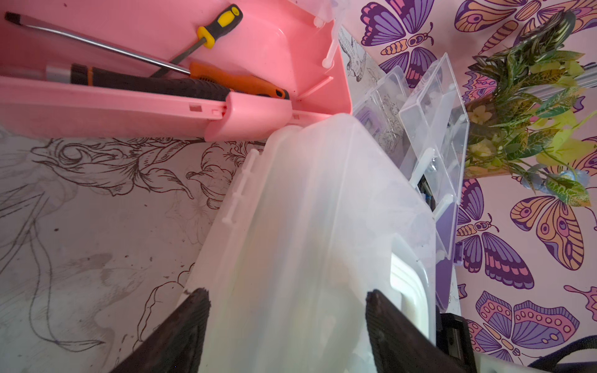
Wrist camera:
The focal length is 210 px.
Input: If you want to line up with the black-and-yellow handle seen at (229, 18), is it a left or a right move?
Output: Left
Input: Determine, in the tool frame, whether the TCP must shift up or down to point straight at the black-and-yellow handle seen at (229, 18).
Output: Up
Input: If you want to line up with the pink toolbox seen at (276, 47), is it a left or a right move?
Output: Left
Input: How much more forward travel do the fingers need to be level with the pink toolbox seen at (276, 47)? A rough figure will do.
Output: About 245 mm
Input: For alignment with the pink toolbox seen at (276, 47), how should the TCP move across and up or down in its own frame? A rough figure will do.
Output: 15 mm to the left and 111 mm up
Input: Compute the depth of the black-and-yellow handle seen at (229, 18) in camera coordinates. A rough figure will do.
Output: About 206 mm
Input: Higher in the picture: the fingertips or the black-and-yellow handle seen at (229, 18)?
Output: The black-and-yellow handle seen at (229, 18)
